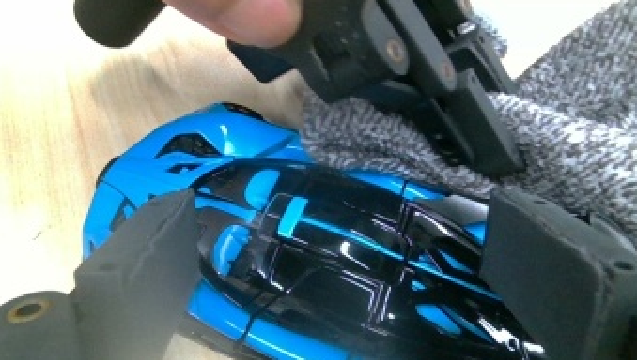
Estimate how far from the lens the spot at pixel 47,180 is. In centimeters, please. About 13.8 cm.
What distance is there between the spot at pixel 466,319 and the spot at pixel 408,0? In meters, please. It's about 0.071 m.
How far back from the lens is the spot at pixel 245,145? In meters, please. About 0.108 m.
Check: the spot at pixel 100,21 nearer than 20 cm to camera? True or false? True.
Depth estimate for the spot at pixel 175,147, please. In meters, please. Looks like 0.111 m.
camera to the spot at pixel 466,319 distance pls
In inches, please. About 3.3 in.
